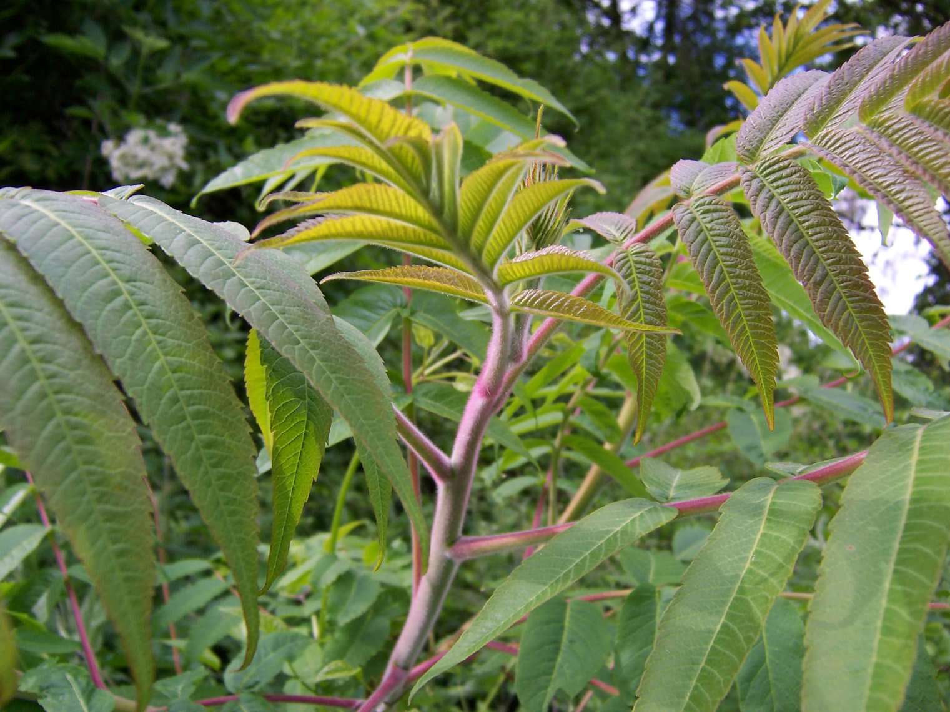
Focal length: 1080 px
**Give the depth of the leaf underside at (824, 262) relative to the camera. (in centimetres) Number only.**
23.2

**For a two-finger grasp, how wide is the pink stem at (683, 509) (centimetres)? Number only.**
0.4

